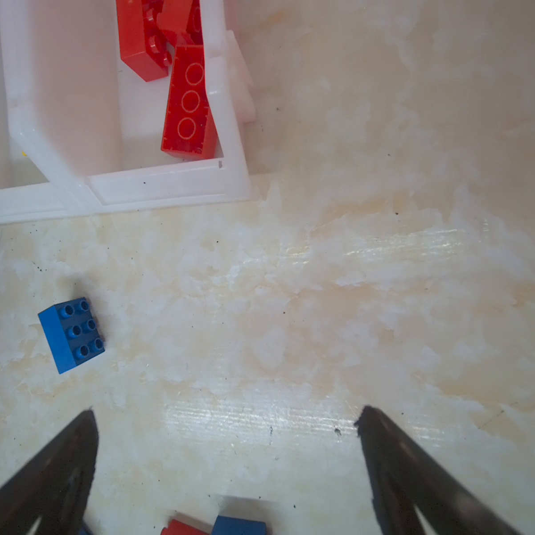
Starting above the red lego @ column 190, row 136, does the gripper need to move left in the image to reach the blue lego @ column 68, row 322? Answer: yes
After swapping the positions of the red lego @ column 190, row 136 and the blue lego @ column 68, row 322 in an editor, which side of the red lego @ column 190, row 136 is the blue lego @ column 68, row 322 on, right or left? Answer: right
